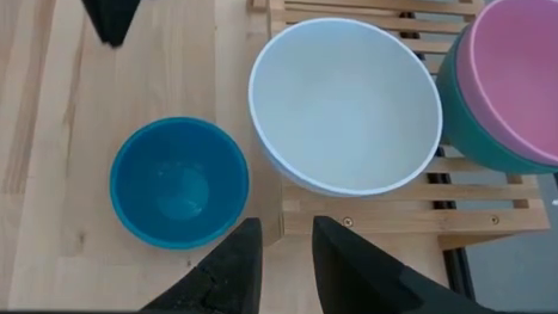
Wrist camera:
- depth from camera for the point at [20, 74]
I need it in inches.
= 19.7
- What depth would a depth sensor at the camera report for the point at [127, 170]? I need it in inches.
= 16.9
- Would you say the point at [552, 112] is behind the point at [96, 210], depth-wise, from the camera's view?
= no
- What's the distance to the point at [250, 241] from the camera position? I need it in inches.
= 3.4
